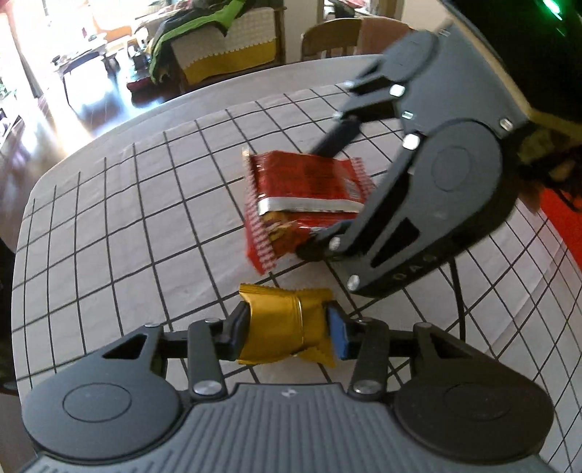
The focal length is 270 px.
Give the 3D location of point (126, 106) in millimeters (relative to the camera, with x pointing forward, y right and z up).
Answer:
(1789, -1361, 1151)

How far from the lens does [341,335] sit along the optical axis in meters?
0.104

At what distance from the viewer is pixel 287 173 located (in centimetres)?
17.1

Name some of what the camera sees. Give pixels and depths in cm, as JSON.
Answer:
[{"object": "red snack bag", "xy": [309, 181], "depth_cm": 17.2}, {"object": "gold foil snack packet", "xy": [276, 320], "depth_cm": 13.2}, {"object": "grid-patterned tablecloth", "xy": [145, 218], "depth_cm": 20.8}]

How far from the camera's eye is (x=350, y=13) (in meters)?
2.278

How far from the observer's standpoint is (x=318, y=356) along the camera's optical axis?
0.446 feet

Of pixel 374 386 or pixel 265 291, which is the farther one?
pixel 265 291

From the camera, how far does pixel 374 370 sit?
0.066 m

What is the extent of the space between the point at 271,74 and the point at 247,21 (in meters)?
1.444

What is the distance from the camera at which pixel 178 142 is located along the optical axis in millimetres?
259

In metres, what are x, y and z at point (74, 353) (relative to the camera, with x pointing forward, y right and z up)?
(0.144, -0.161, -0.084)

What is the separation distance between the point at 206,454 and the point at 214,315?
0.443ft

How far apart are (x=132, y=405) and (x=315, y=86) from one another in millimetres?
379

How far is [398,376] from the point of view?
0.483 feet

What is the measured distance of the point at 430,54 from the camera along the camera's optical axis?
97mm

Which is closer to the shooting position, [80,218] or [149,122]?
[80,218]

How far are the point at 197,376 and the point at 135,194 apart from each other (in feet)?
0.697

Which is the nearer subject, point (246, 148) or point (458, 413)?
point (458, 413)
